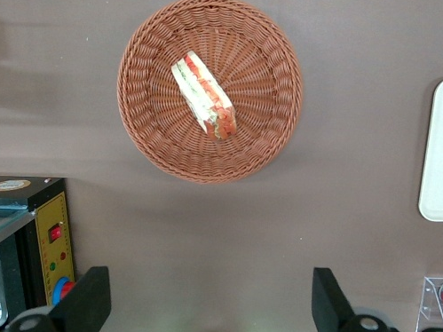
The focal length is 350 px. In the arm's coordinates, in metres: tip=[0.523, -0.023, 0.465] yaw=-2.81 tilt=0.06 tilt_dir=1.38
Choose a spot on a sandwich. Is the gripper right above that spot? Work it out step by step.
Sandwich: at (205, 107)
Where the gripper would land: (238, 136)
Error right in the image: about -0.042 m
Error up in the image: about 0.059 m
Image right, in the arm's axes = (cos(yaw), sin(yaw)) = (cos(-2.81), sin(-2.81)) = (-0.946, -0.326)
Image up, in the arm's axes = (-sin(yaw), cos(yaw)) = (0.326, -0.946)
Move = error right * image right + error up * image up = -0.042 * (-0.946, -0.326) + 0.059 * (0.326, -0.946) = (0.059, -0.042) m
Goal = tip + move = (0.523, -0.023) + (0.059, -0.042) = (0.582, -0.065) m
Length of the move = sqrt(0.059^2 + (-0.042)^2) = 0.072 m
Lined up (within 0.02 m)? 0.072 >= 0.02, so no
